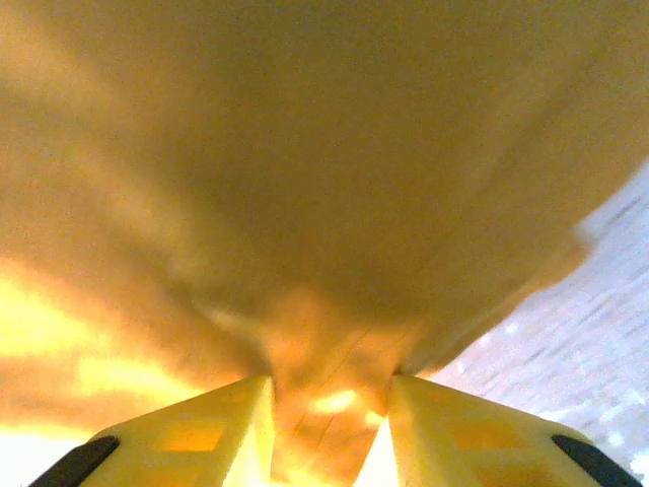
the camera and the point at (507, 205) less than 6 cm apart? No.
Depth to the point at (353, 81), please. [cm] 6.4 cm.
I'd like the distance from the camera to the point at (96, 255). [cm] 7.8 cm.
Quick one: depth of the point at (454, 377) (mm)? 112 mm.
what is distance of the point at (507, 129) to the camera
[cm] 7.0 cm.
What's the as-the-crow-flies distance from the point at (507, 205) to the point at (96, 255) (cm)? 8.3 cm.
